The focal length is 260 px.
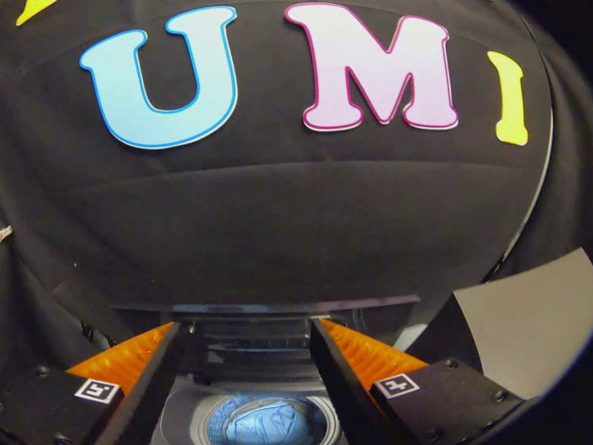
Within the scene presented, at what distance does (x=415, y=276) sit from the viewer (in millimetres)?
740

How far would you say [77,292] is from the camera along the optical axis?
2.134 ft

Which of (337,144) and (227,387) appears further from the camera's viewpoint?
(337,144)

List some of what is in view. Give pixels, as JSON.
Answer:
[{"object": "washing machine", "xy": [249, 436]}, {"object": "lid", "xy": [265, 307]}]

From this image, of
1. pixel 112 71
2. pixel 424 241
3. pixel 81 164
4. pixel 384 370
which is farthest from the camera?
pixel 424 241

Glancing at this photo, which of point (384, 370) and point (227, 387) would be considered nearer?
point (384, 370)

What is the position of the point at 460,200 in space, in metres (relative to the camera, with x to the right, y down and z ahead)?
(0.434, -0.063, 0.588)

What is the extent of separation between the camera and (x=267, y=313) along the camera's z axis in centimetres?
23.4

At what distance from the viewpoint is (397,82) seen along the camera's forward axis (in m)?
0.421

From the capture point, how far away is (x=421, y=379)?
70mm

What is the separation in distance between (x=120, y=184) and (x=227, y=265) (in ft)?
1.140

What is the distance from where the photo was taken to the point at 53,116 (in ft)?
1.141

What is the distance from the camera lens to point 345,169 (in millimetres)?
523

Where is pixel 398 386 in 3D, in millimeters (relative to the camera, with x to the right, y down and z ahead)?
(40, 64, 69)

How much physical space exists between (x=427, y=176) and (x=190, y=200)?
0.536 m

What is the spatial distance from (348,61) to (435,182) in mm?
360

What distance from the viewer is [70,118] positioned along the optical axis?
0.365 metres

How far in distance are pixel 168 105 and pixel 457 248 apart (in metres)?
0.854
